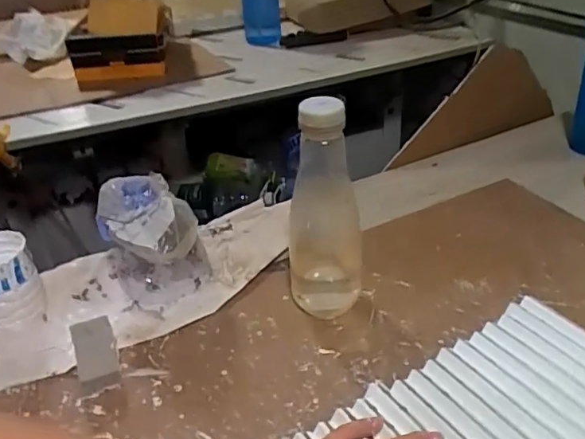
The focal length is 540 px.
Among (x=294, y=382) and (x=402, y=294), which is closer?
(x=294, y=382)

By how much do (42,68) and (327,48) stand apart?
2.757ft

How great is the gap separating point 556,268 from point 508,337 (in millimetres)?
169

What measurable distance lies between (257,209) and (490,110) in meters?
0.41

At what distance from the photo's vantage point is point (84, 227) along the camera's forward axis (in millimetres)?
1597

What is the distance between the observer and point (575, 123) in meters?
0.80

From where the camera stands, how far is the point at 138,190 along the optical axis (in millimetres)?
592

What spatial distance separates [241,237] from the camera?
705 mm

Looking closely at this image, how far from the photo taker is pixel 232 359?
53.1 cm

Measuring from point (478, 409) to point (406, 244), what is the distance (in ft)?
0.88

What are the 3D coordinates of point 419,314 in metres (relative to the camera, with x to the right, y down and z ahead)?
(0.135, 0.101, 0.564)

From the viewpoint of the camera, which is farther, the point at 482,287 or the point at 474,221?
the point at 474,221

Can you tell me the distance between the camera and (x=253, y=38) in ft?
6.07

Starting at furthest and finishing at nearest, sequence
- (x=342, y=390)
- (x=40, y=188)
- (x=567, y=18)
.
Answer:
(x=40, y=188), (x=567, y=18), (x=342, y=390)

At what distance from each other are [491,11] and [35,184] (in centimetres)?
132.4

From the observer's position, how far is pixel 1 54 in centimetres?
172.7

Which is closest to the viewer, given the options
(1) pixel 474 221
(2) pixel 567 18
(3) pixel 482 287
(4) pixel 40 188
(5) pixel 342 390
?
(5) pixel 342 390

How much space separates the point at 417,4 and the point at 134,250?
127.0 cm

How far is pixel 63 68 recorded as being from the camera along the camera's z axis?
155.3 centimetres

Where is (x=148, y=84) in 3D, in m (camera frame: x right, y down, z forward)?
(-0.392, -0.370, 1.488)

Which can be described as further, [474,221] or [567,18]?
[567,18]

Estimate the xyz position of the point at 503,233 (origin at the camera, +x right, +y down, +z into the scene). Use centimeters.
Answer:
(25.7, 1.8, 64.1)

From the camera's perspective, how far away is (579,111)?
796 millimetres
